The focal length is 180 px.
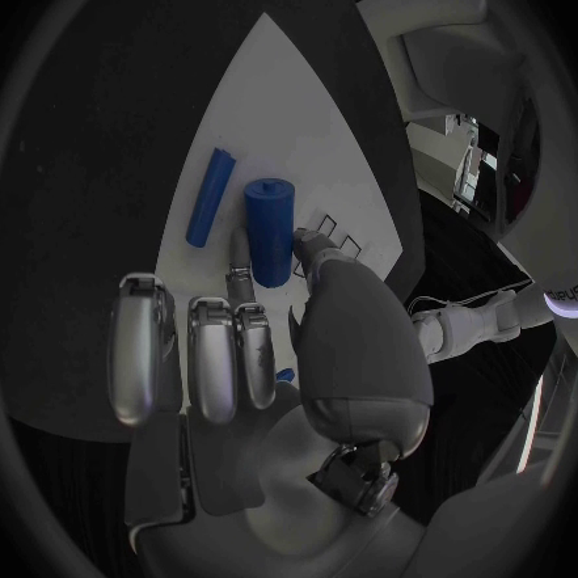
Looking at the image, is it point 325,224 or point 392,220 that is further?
point 392,220

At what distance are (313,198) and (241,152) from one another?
7.3 centimetres

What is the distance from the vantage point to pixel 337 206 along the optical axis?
0.17 meters

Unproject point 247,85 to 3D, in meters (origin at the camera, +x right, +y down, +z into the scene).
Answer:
(-0.023, -0.097, 0.076)

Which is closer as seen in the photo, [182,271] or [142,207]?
[142,207]

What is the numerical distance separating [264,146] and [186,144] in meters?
0.05

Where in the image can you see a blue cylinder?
(271, 232)

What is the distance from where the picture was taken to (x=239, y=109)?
0.08m

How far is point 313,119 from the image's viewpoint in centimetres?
10.9

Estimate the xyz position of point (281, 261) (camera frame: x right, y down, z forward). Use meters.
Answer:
(-0.006, -0.016, 0.129)

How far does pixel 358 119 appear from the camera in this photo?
129mm

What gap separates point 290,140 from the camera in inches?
4.31

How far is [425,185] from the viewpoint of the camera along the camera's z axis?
3.735 feet

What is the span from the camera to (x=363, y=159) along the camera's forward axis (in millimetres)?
155

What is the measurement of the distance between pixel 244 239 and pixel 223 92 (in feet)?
0.26

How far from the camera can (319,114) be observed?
0.11 metres

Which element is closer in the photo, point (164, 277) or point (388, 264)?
point (164, 277)

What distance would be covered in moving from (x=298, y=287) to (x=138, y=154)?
0.594 ft
